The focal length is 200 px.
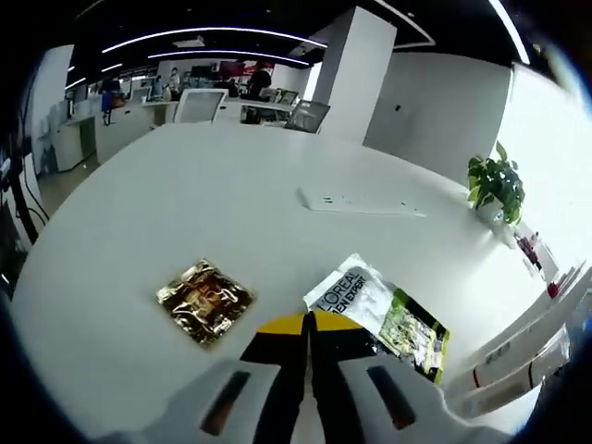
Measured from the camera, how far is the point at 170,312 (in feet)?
0.380

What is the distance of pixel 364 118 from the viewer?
7.866 ft

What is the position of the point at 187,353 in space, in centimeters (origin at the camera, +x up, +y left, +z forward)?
(-9.2, 7.8, 9.6)

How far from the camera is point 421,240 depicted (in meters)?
0.289

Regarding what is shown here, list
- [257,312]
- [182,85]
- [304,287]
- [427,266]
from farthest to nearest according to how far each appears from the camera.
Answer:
[182,85] > [427,266] > [304,287] > [257,312]

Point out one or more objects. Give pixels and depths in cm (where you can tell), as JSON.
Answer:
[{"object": "flat white panel", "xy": [359, 202], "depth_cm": 33.9}, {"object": "gold foil sachet", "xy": [204, 300], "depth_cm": 13.5}, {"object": "white counter", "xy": [213, 194], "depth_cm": 25.5}, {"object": "potted plant", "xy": [496, 186]}]

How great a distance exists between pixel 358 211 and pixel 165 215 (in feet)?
0.926

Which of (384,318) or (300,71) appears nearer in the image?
(384,318)

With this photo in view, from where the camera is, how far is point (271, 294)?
0.157 m

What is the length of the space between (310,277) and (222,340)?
0.330 feet

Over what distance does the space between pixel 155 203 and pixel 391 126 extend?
3453 millimetres

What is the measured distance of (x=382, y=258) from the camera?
0.227 meters

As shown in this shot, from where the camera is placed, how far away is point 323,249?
0.218 meters

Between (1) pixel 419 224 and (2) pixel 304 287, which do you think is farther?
(1) pixel 419 224

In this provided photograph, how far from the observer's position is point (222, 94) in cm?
121.1

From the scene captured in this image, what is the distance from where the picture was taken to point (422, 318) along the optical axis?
146 mm

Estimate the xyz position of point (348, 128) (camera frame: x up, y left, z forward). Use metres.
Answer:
(1.315, -0.680, 2.452)

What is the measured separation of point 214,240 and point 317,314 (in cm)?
13.8
